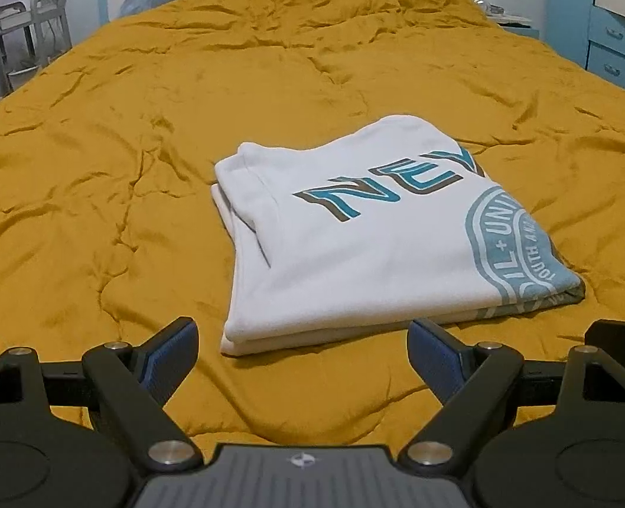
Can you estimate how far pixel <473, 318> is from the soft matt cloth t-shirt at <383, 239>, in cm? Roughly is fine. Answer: approx. 8 cm
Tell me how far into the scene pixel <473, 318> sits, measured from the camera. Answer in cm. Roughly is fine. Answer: approx. 27 cm
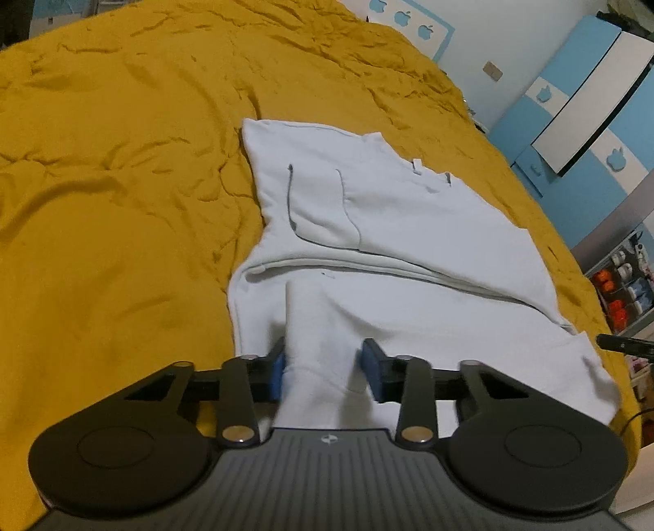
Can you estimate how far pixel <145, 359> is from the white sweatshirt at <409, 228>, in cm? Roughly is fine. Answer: approx. 27 cm
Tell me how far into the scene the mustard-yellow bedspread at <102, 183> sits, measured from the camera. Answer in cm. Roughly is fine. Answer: approx. 17 cm
